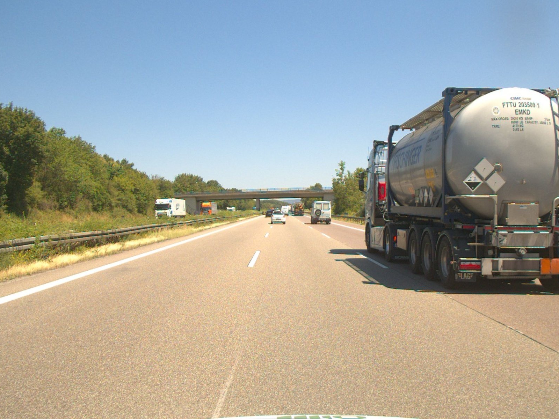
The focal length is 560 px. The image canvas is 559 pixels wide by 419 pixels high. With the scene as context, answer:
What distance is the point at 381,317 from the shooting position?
8325 millimetres

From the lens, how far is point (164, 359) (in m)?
5.94

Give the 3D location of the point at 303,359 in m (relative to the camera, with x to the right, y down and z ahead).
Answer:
(0.25, 1.52, 5.99)

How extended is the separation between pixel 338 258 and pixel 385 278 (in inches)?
216

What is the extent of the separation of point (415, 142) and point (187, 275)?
661 centimetres

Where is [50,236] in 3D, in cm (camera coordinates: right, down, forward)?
(-720, 80, 1787)

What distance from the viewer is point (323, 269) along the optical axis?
15.1 m

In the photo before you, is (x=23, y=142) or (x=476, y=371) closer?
(x=476, y=371)

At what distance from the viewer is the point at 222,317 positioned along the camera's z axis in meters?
8.25

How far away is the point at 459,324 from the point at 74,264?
1265cm

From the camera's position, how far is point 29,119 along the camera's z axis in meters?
63.4

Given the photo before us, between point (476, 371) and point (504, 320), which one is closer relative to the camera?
point (476, 371)

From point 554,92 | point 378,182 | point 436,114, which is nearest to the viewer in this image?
point 554,92

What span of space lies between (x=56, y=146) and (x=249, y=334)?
246 feet

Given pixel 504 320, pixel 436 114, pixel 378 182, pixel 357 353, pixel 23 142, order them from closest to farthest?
pixel 357 353 → pixel 504 320 → pixel 436 114 → pixel 378 182 → pixel 23 142

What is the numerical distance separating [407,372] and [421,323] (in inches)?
103

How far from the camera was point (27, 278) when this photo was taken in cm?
1372

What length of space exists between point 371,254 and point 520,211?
35.4 ft

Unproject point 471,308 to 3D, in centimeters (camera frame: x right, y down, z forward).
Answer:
(314, 154, 916)

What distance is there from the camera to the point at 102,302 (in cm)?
975

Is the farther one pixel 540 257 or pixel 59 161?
pixel 59 161

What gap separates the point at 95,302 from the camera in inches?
382

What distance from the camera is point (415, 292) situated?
10.9 meters
